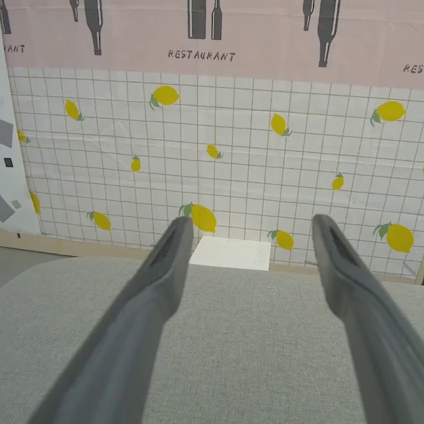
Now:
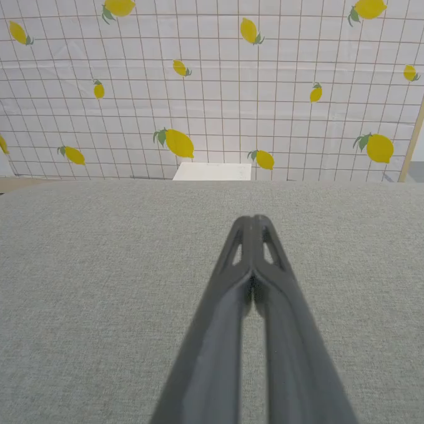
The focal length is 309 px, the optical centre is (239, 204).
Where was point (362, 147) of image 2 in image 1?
[382, 235]
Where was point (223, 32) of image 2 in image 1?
[255, 124]
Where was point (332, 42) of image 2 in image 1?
[355, 139]
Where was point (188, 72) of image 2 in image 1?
[220, 155]
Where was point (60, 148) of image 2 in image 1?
[89, 213]
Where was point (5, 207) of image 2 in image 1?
[40, 279]
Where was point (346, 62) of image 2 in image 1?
[368, 156]
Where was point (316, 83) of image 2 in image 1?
[338, 173]
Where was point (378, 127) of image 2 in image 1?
[398, 217]
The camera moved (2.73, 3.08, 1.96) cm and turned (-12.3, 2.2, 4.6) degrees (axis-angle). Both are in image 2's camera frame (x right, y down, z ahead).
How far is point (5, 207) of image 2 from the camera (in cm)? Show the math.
In image 1: (40, 279)
Lens distortion: too large to triangulate
Depth ≈ 40.0 cm
